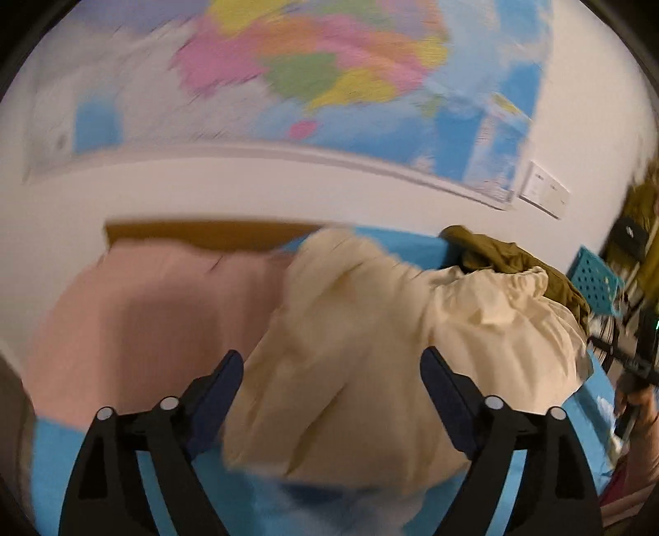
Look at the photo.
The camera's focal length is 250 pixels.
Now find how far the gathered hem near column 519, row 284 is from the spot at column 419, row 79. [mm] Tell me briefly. Approximately 331 mm.
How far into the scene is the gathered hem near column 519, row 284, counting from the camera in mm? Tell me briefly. Approximately 314 mm.
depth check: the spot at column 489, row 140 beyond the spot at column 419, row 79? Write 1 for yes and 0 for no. 1
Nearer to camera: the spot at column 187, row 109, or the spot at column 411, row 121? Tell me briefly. The spot at column 187, row 109 is nearer.
